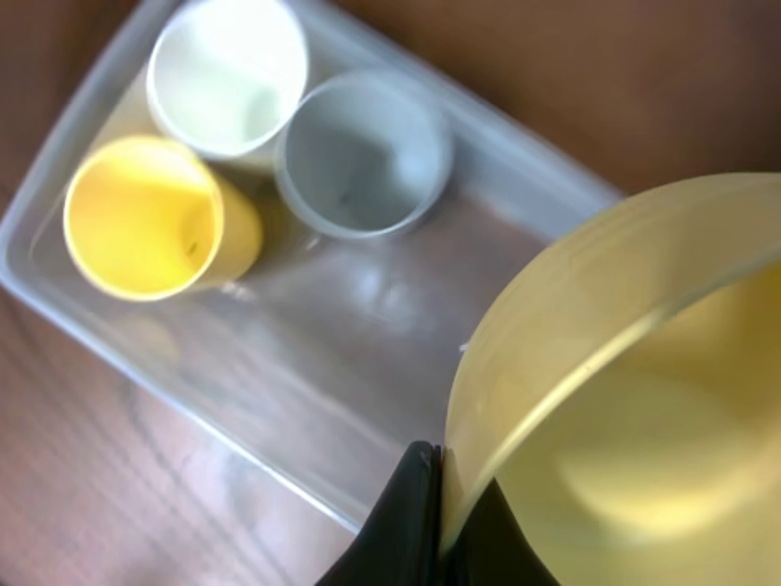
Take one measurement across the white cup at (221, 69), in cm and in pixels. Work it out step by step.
Real size ≈ 7.4 cm
Edges: (156, 43), (299, 102)
Size in the image = √((299 - 156)² + (102 - 43)²) = 155 px
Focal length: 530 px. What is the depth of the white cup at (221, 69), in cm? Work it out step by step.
Depth = focal length · real size / size in the image = 530 · 7.4 / 155 = 25.3 cm
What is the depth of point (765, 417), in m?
0.144
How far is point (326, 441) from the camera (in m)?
0.328
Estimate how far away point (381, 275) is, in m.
0.326
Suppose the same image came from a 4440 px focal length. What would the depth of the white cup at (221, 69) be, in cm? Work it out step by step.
Depth = focal length · real size / size in the image = 4440 · 7.4 / 155 = 212.0 cm
